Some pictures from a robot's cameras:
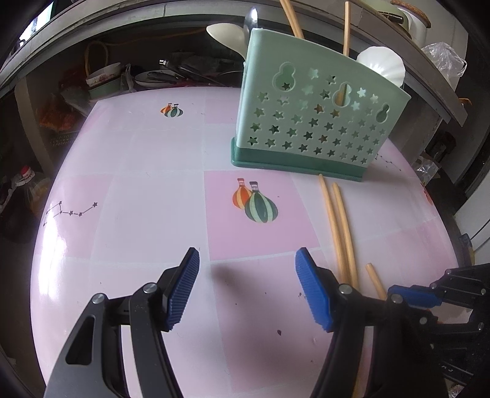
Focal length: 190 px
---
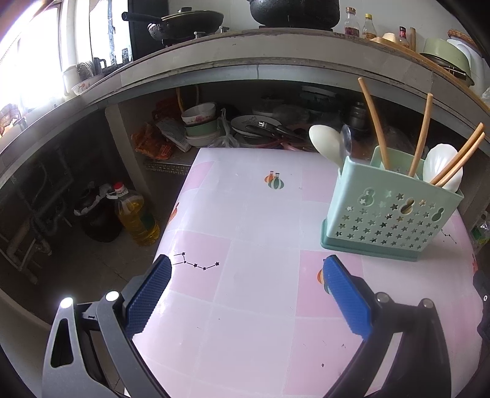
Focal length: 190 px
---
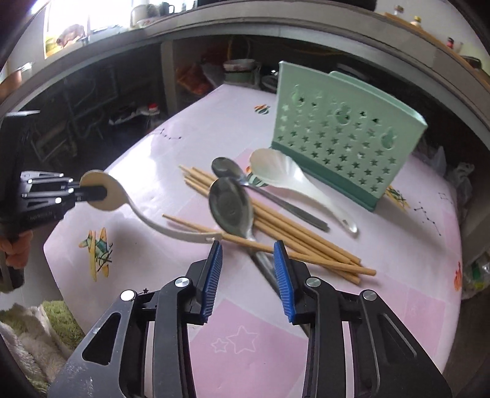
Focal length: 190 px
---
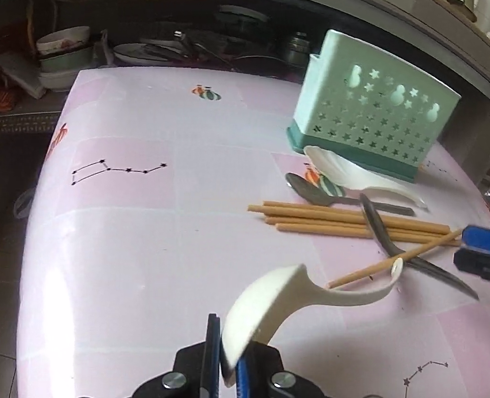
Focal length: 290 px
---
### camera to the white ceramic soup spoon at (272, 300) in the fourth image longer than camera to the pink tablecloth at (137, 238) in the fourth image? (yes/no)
No

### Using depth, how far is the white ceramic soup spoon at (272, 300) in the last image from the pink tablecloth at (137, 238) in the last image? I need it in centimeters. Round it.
Approx. 11 centimeters

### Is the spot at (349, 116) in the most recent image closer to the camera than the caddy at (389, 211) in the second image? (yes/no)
No

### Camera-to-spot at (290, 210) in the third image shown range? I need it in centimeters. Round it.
Approx. 21 centimeters

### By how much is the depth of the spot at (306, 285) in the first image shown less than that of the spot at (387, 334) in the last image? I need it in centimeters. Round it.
7 centimeters

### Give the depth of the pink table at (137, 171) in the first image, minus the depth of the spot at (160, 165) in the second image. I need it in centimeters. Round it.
-55 centimeters

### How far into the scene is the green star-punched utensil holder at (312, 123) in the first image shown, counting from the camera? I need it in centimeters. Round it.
Approx. 16 centimeters

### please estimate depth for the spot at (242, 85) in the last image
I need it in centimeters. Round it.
Approx. 45 centimeters

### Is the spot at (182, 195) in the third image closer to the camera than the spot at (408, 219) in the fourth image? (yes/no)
Yes

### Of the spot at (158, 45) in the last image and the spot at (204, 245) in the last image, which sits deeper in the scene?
The spot at (158, 45) in the last image

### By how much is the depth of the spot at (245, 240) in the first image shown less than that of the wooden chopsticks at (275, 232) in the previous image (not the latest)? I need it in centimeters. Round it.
4 centimeters

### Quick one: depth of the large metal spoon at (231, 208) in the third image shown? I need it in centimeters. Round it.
Approx. 20 centimeters

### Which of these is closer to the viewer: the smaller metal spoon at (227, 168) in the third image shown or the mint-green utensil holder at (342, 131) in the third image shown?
The mint-green utensil holder

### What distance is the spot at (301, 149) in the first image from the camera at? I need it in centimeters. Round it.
Approx. 19 centimeters

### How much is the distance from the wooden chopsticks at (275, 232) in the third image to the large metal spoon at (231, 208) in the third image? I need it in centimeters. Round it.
Approx. 5 centimeters

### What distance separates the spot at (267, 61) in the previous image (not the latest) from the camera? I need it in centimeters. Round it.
Approx. 76 centimeters

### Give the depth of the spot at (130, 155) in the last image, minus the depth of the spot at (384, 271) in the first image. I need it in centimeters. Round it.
10 centimeters

